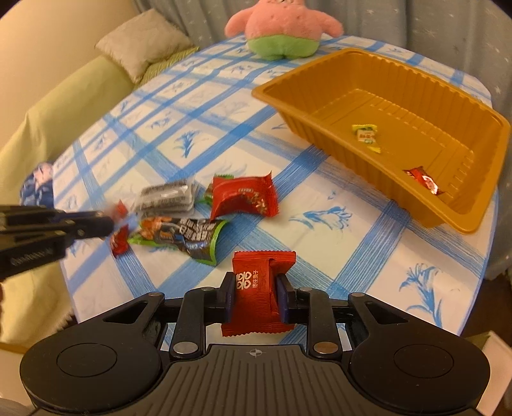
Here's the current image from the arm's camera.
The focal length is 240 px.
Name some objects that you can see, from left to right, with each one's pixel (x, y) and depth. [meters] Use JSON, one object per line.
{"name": "beige pillow", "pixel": [147, 38], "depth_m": 0.931}
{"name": "black green snack packet", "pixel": [197, 238], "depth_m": 0.218}
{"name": "black green snack packet", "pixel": [207, 198], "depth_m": 0.252}
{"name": "pink green plush toy", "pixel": [274, 29], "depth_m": 0.362}
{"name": "yellow candy packet", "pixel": [365, 134], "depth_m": 0.247}
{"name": "orange plastic tray", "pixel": [441, 159], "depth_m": 0.218}

